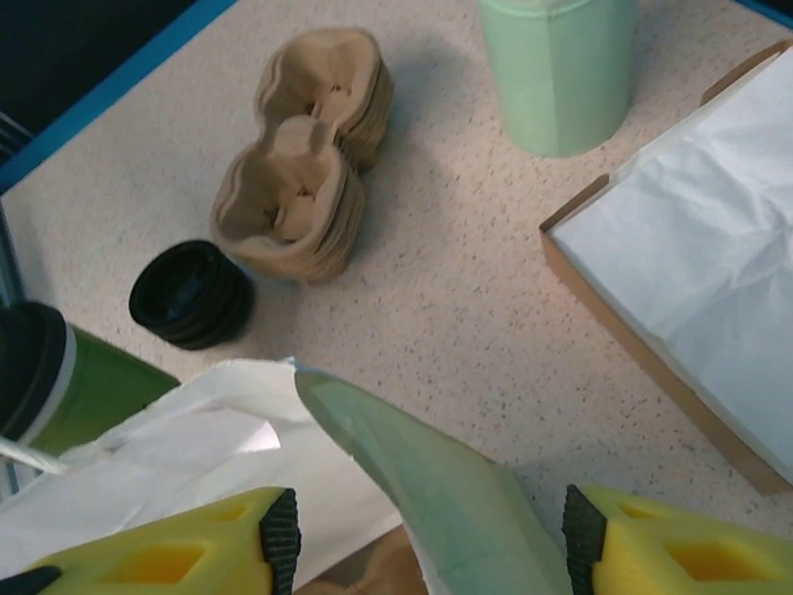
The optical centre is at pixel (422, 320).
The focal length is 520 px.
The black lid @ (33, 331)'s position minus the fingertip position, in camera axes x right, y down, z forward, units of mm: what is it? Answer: (-195, -29, 161)
